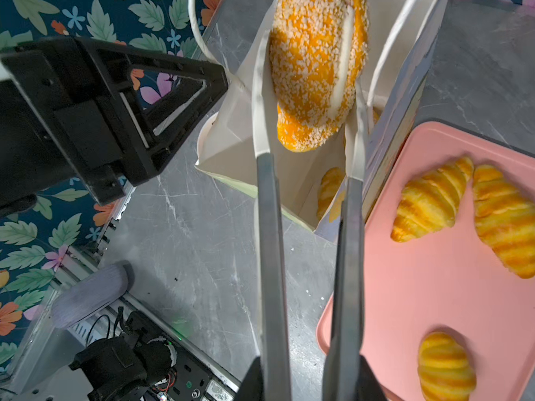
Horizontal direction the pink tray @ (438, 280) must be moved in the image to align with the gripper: left.
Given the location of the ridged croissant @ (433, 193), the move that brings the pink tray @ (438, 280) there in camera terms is 0.7 inches to the left, 4.6 inches up and 0.9 inches back.
